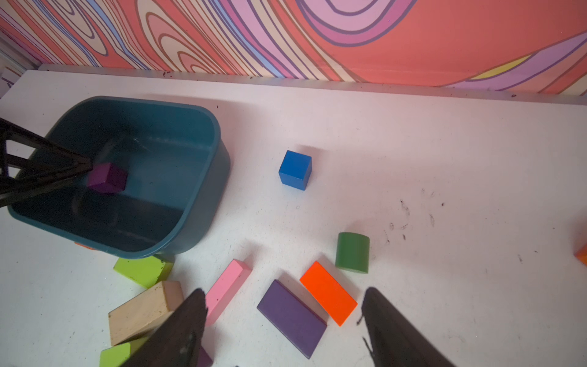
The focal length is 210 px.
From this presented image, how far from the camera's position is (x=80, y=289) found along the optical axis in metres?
0.251

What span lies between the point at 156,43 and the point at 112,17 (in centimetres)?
7.3

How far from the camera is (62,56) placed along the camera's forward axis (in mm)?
476

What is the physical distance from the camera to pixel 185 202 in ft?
0.887

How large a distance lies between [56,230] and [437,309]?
0.381 metres

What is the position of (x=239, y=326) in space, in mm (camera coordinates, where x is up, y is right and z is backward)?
(-135, -45, -208)

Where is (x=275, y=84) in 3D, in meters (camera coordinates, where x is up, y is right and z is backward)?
(0.160, -0.014, -0.357)

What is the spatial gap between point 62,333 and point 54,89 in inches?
18.20

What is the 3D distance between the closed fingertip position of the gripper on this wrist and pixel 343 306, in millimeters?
122

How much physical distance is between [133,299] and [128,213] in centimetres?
11.8

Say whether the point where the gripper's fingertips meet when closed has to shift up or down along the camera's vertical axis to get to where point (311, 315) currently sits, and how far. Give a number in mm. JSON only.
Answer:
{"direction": "down", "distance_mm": 64}

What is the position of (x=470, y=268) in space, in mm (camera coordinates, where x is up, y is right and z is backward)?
(-76, 177, -194)

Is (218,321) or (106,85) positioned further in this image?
(106,85)

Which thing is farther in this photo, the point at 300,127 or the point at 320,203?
the point at 300,127

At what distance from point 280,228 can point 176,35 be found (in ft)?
1.158

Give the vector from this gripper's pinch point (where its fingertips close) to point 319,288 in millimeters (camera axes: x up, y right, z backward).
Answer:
(-44, 34, -103)

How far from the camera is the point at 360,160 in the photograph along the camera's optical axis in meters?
0.256

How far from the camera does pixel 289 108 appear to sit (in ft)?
1.011

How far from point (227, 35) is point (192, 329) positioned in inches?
14.60

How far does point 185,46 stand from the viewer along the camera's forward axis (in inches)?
14.38

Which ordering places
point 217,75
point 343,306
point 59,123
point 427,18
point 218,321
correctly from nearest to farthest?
point 343,306
point 218,321
point 427,18
point 59,123
point 217,75

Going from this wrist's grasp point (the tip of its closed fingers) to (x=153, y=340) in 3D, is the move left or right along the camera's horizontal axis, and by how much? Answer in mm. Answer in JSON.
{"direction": "left", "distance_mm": 42}

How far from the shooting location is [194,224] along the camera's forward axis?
0.218m

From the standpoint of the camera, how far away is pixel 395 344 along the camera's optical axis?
70 mm

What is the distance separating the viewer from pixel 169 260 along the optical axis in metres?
0.246

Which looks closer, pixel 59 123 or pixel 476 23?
pixel 476 23

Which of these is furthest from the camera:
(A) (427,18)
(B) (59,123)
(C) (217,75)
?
(C) (217,75)
